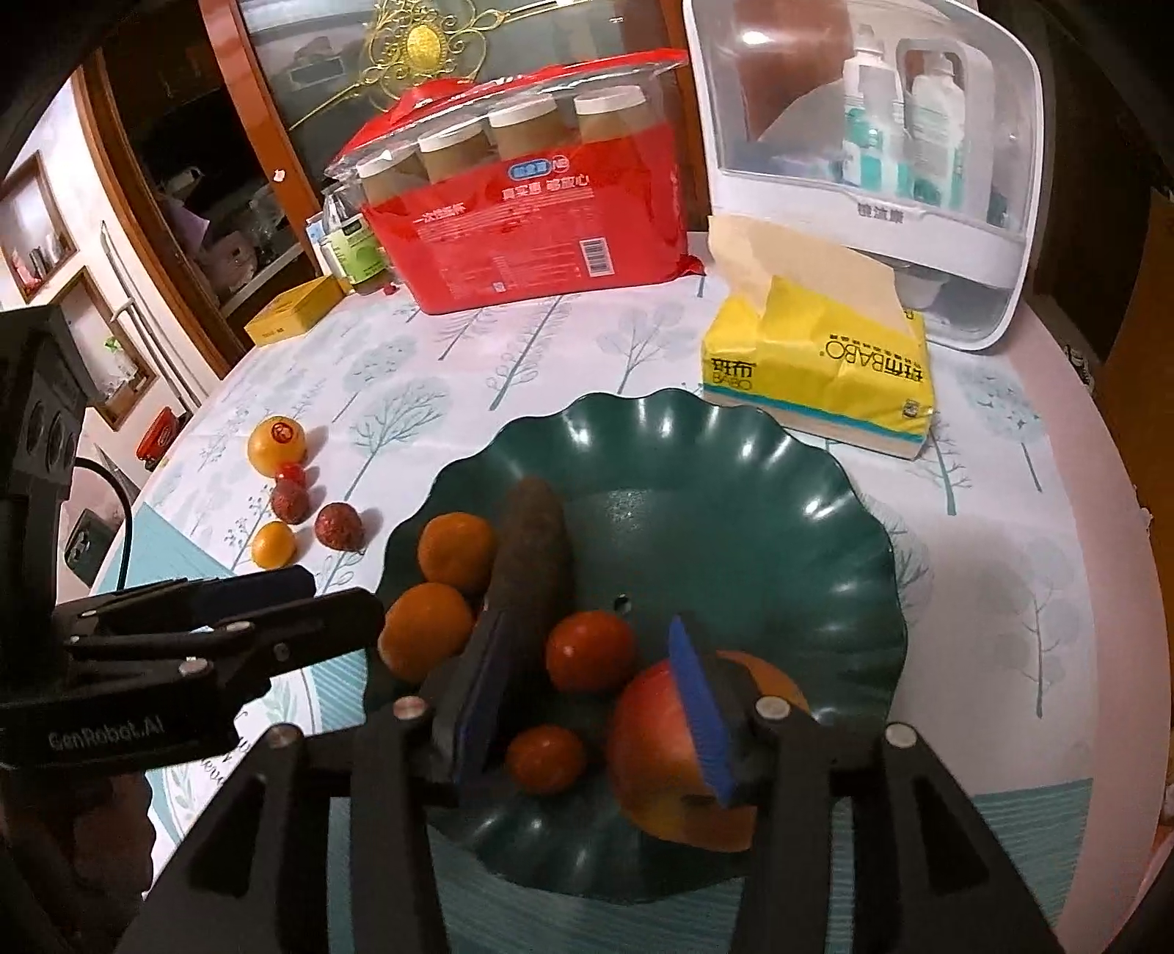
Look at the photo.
The breadth of the tomato at (588,647) is about 3.4 cm.
Out of the tomato at (588,647) and the red apple at (662,793), the one further from the camera is the tomato.
Seen from the camera, the small orange at (430,621) lies at a depth of 16.7 cm.
